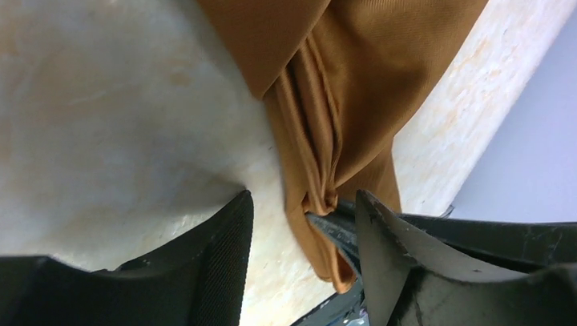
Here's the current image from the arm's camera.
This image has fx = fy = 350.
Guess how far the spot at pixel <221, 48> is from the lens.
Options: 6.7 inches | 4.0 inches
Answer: 4.0 inches
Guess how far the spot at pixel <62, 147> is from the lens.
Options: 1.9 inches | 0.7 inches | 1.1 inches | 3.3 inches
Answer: 3.3 inches
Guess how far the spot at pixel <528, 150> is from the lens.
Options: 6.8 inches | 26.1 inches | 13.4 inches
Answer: 26.1 inches
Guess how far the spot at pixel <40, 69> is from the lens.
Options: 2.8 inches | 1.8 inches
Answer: 2.8 inches
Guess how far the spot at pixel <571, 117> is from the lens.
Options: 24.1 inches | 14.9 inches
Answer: 24.1 inches
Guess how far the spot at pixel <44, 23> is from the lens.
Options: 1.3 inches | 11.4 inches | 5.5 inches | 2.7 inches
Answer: 2.7 inches
